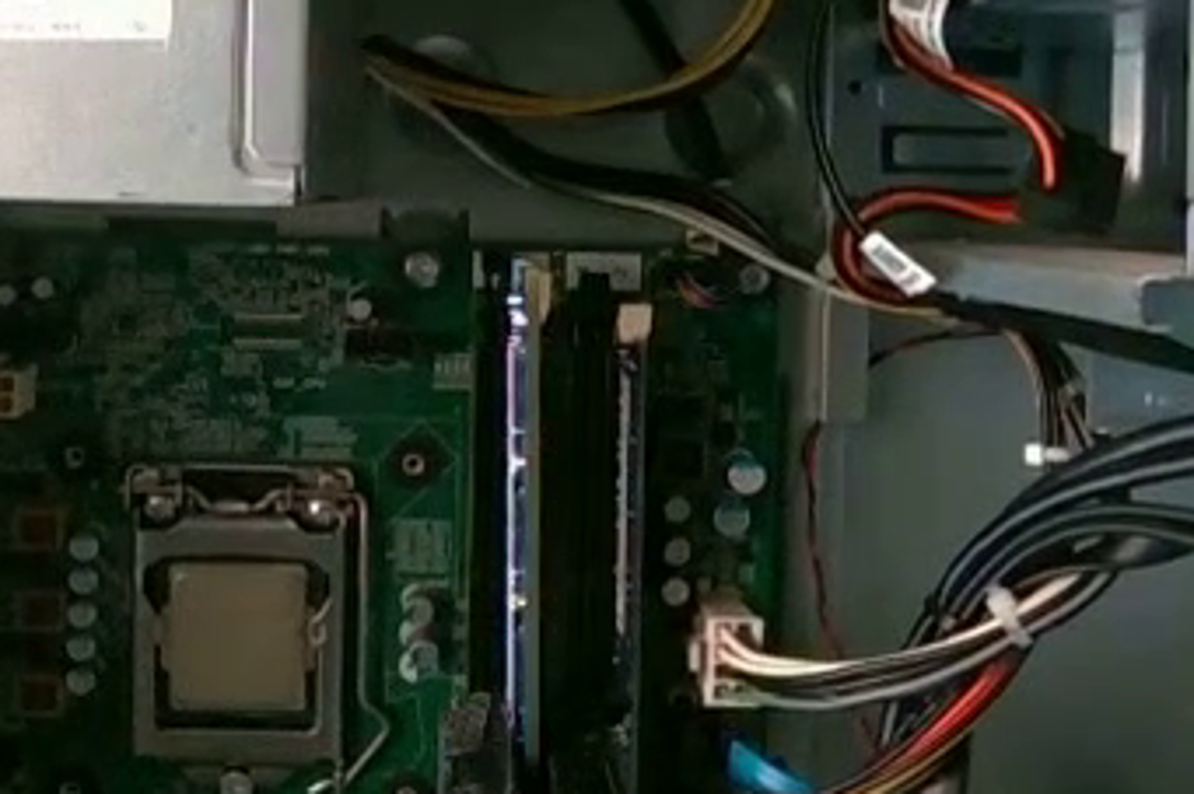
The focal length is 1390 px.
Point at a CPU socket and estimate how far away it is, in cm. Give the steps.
Location: (246, 547)
Opposite edges: (245, 466), (245, 767)
Span in the image = 767 - 466 = 301 px
True span ~ 6.6 cm
Depth = focal length * true span / span in the image = 1390 * 6.6 / 301 = 30.5 cm
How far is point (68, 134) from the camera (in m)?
0.164
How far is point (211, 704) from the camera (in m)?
0.303
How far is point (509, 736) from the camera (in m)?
0.144
